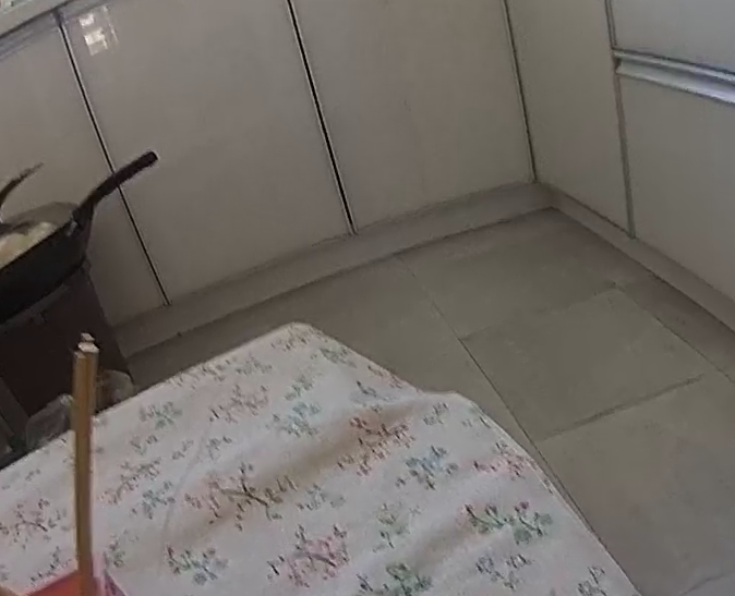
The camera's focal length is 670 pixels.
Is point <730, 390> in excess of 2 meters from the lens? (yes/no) no
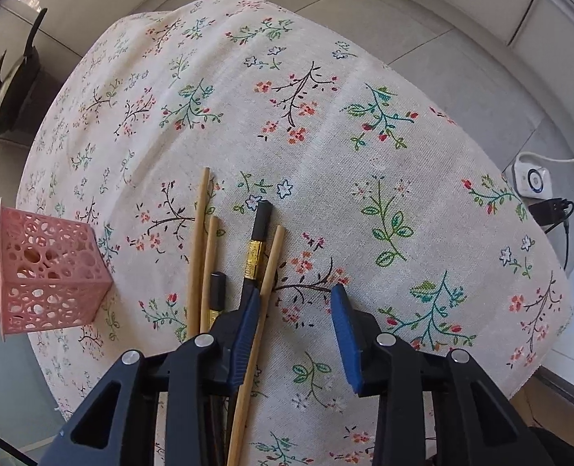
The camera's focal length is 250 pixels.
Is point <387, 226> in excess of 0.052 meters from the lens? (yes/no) yes
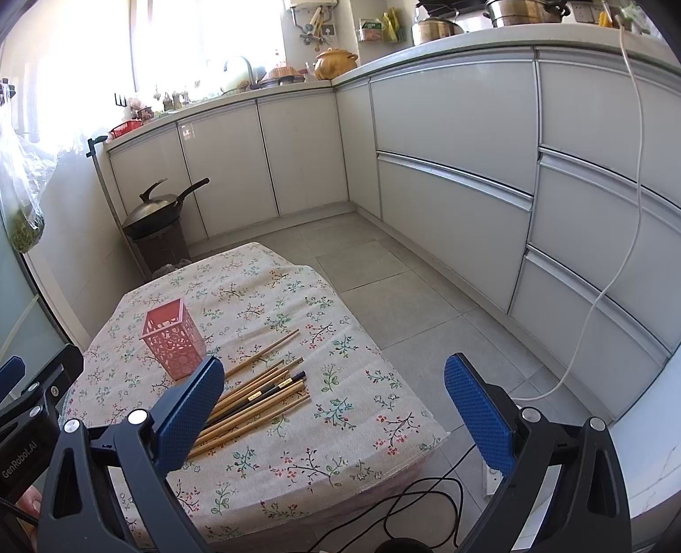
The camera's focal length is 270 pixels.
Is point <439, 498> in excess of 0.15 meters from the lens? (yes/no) yes
